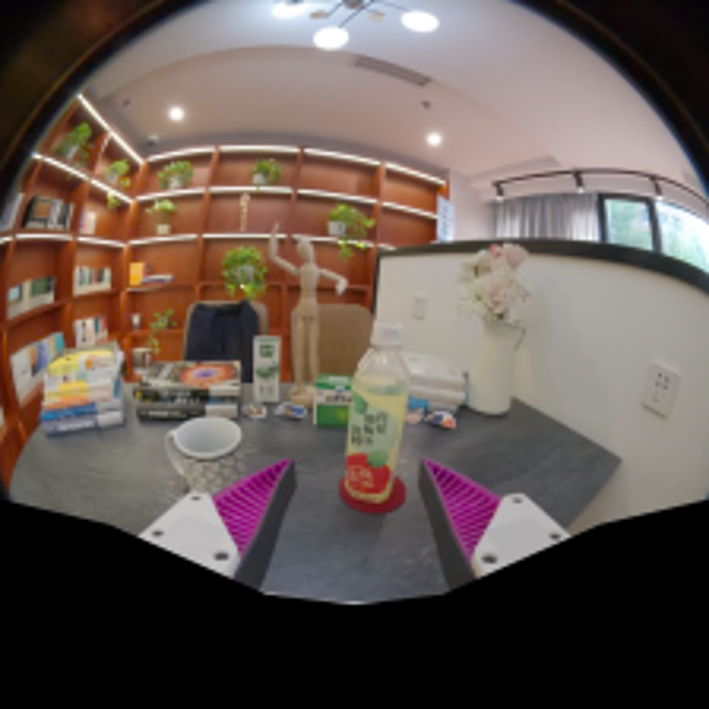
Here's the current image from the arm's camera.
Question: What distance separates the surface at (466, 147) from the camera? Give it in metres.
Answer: about 1.789 metres

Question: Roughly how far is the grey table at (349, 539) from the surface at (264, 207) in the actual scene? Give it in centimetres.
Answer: about 256.6 centimetres

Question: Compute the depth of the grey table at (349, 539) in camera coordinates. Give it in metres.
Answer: about 0.242 metres

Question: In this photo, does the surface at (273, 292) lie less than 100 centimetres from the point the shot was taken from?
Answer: no

